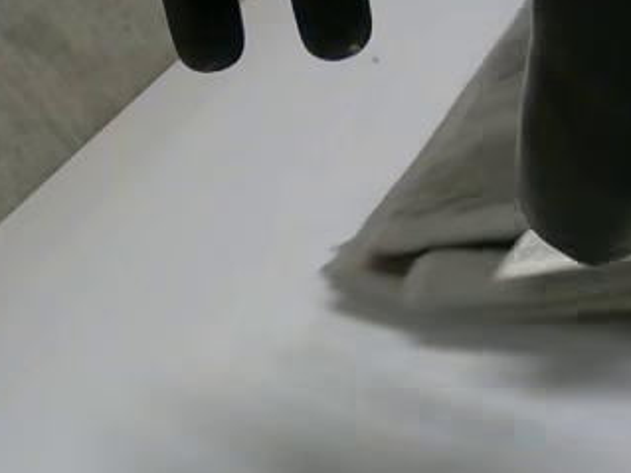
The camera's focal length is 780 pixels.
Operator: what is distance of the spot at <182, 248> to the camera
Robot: About 43.9 cm.
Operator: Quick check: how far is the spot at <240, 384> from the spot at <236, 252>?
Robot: About 10.1 cm.
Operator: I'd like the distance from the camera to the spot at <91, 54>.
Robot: About 71.8 cm.
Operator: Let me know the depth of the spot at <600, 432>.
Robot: About 21.5 cm.
